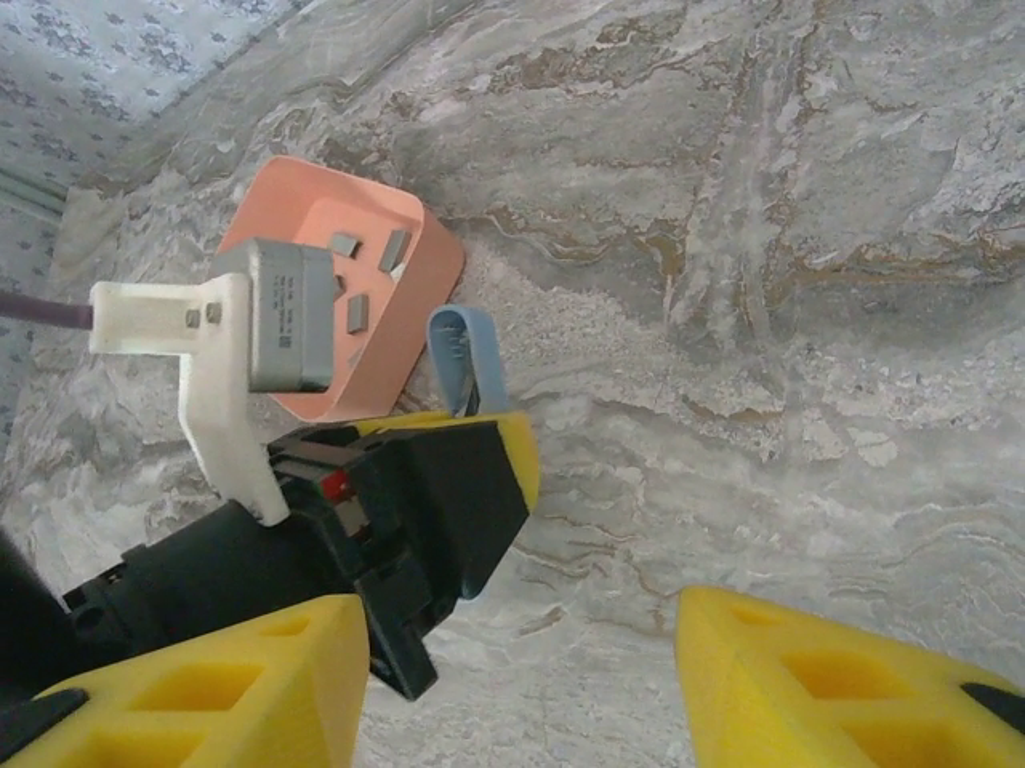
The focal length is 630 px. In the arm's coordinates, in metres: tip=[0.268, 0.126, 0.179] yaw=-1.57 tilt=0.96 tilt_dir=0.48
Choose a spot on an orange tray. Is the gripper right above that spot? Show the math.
Orange tray: pixel (300, 200)
Spot straight below the gripper: (780, 619)
Error right in the picture ≈ -0.271 m
Error up in the picture ≈ 0.284 m
Picture right, in the arm's axes = (cos(yaw), sin(yaw)) = (cos(-1.57), sin(-1.57)) = (0.001, -1.000)
Picture up, in the arm's axes = (-sin(yaw), cos(yaw)) = (1.000, 0.001)
Move = error right × picture right + error up × picture up = -0.271 × (0.001, -1.000) + 0.284 × (1.000, 0.001) = (0.284, 0.271) m
Goal = tip + move = (0.268, 0.126) + (0.284, 0.271) = (0.552, 0.397) m
Length of the move = √(0.284² + 0.271²) = 0.393 m
Lined up (within 0.02 m)? 0.393 ≥ 0.02, so no
